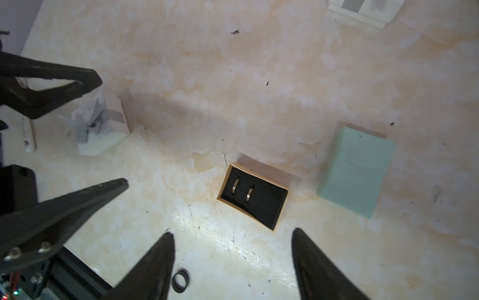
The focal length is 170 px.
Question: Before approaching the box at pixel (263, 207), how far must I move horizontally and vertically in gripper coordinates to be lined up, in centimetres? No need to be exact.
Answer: 3 cm right, 6 cm down

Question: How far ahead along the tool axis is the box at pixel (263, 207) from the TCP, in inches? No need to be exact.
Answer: 3 in

